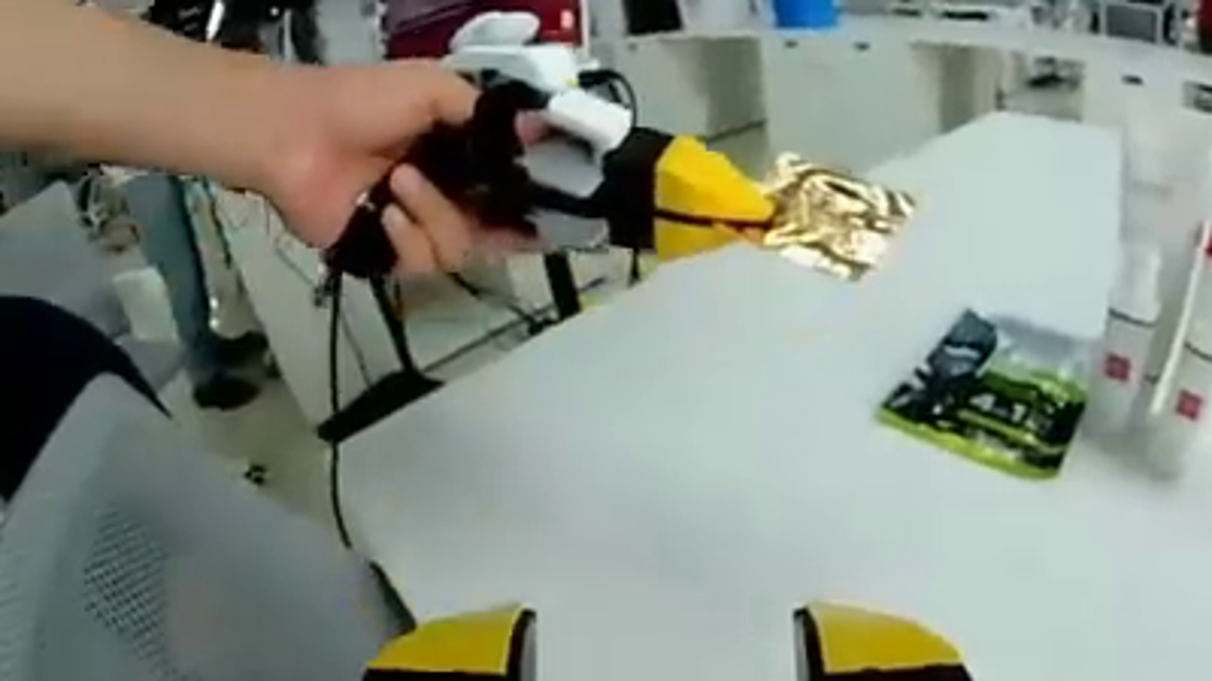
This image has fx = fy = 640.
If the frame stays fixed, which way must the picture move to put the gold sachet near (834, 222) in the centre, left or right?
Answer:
left
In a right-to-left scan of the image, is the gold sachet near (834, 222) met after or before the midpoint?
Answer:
before
